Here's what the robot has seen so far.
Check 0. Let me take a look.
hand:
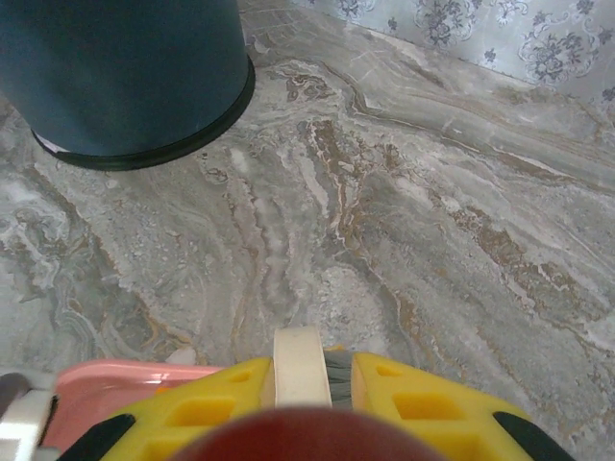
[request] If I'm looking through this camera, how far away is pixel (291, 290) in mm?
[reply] 271 mm
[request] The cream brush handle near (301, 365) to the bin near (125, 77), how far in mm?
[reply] 272 mm
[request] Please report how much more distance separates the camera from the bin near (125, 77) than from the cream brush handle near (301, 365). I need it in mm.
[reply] 184 mm
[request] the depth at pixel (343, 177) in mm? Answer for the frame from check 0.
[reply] 327 mm
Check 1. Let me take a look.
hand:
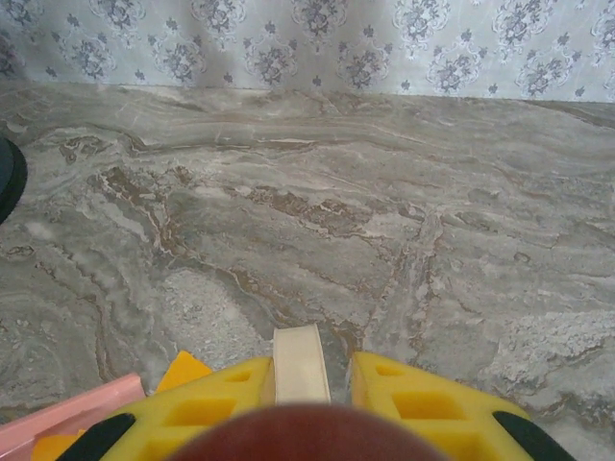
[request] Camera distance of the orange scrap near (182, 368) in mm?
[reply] 259 mm
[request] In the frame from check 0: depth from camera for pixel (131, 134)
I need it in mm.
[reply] 316 mm
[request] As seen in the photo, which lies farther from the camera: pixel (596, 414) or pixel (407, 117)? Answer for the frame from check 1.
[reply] Pixel (407, 117)
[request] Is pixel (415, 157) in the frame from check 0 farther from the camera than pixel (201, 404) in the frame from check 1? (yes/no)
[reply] Yes
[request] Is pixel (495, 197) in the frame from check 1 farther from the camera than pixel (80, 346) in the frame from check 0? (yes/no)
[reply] Yes
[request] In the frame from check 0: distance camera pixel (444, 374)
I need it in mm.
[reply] 236 mm
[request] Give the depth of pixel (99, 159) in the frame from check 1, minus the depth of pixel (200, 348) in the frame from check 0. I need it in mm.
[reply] 150 mm
